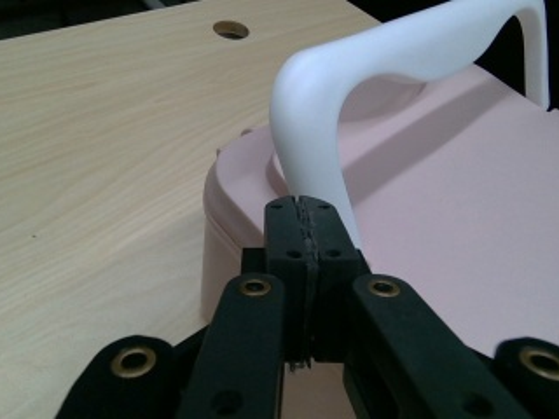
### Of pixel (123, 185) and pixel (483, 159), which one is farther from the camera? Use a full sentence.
For pixel (483, 159) versus pixel (123, 185), the deeper object is pixel (123, 185).

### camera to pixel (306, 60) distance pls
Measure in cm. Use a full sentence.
Seen from the camera, pixel (306, 60) lies at a depth of 10.0cm.

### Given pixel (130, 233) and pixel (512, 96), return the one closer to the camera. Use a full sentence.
Pixel (130, 233) and pixel (512, 96) differ in depth, and the closer of them is pixel (512, 96).

